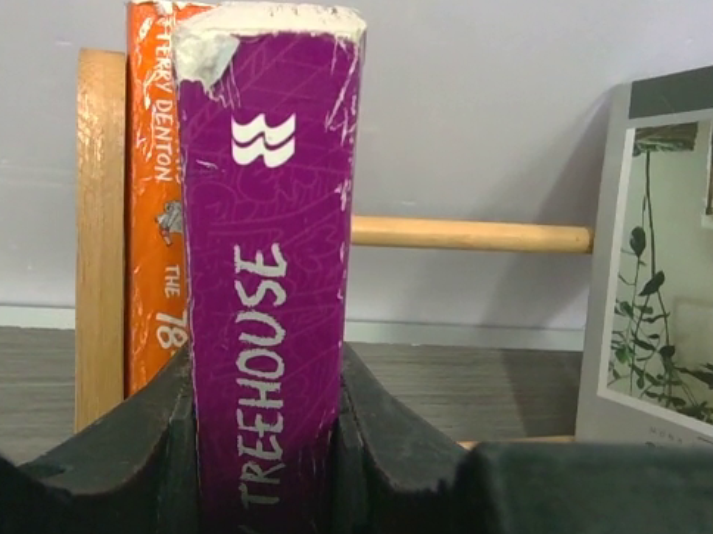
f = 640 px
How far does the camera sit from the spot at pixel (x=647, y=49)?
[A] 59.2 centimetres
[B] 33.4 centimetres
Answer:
[B] 33.4 centimetres
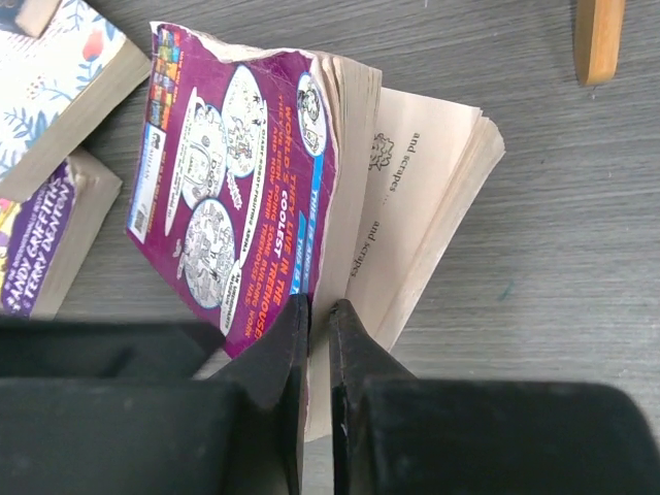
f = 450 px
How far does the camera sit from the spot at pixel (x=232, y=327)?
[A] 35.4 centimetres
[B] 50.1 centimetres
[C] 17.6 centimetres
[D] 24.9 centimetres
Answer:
[C] 17.6 centimetres
